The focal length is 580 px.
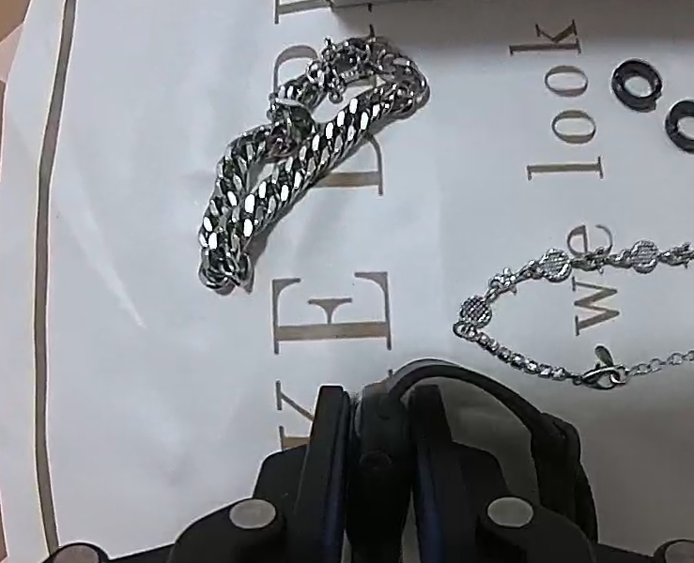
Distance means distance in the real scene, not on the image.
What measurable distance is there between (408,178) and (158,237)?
0.068 m

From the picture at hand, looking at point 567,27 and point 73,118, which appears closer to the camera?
point 567,27

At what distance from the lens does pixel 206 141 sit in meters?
0.149

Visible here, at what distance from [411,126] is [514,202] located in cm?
3.2

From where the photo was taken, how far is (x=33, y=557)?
14.4 centimetres

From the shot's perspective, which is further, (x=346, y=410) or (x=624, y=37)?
(x=624, y=37)

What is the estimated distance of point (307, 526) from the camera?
0.079m

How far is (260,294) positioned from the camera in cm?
14.2

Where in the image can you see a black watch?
(501, 458)

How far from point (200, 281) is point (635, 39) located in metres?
0.133

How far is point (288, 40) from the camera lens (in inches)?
5.87

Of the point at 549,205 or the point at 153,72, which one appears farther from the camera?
the point at 153,72

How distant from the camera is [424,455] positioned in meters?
0.095

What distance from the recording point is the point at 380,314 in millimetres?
136

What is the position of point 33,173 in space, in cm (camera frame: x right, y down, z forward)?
(-9.8, -3.2, 15.8)

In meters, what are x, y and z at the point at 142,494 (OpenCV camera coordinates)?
(-0.055, 0.057, 0.141)

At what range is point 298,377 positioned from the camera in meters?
0.138
